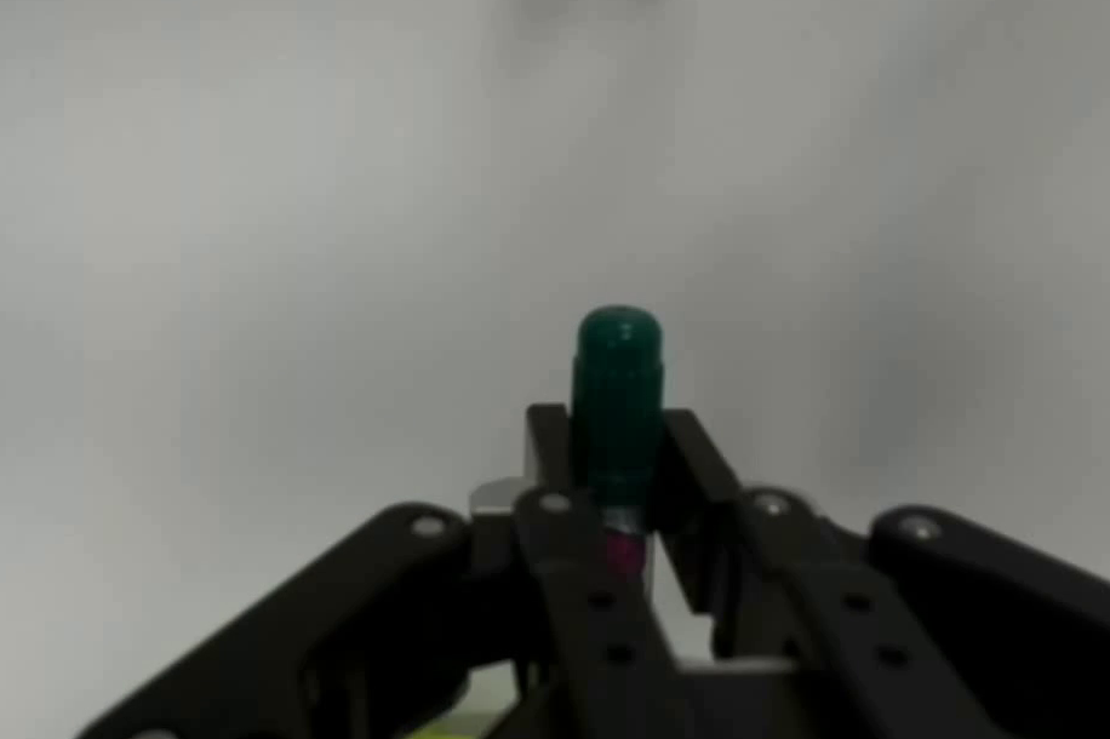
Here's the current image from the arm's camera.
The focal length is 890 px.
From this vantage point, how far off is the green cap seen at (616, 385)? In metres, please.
about 0.162 m
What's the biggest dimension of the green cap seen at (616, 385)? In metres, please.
about 0.042 m
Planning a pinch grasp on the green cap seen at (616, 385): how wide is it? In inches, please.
about 0.6 in
